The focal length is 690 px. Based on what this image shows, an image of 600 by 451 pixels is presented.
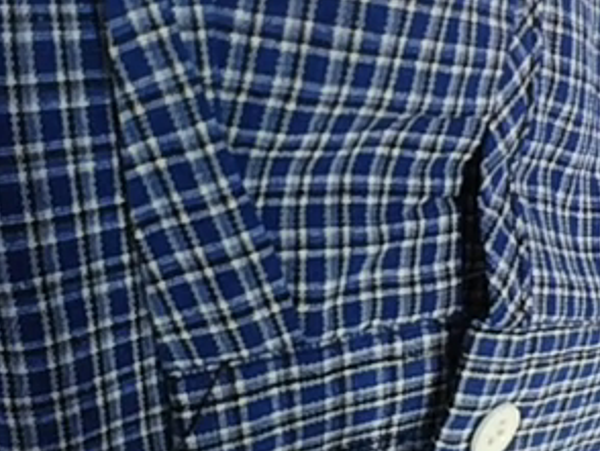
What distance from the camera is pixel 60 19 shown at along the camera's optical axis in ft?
0.28

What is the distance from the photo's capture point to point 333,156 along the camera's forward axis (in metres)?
0.11

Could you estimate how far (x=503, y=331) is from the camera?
0.12 meters

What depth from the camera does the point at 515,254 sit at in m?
0.12

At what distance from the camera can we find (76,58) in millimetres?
87

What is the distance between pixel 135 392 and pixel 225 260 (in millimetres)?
26

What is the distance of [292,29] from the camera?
95mm

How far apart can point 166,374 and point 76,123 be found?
4.2 cm

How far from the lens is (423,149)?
11.4cm

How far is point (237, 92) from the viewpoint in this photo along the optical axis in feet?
0.32

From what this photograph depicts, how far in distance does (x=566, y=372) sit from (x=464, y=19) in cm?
7.5

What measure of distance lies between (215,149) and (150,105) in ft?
0.04

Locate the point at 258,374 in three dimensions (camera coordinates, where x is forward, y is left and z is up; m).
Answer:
(0.108, 0.007, -0.024)

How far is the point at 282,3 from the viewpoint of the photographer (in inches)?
3.69

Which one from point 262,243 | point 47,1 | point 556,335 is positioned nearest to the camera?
point 47,1

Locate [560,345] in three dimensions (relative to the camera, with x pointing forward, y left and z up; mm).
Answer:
(129, -51, -24)

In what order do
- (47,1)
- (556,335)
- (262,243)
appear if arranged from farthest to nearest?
1. (556,335)
2. (262,243)
3. (47,1)

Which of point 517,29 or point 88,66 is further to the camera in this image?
point 517,29

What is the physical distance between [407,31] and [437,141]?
0.074 ft

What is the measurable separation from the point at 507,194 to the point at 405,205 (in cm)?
2.0

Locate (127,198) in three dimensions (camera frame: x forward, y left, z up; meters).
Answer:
(0.096, 0.024, 0.004)

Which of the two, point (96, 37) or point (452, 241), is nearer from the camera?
point (96, 37)
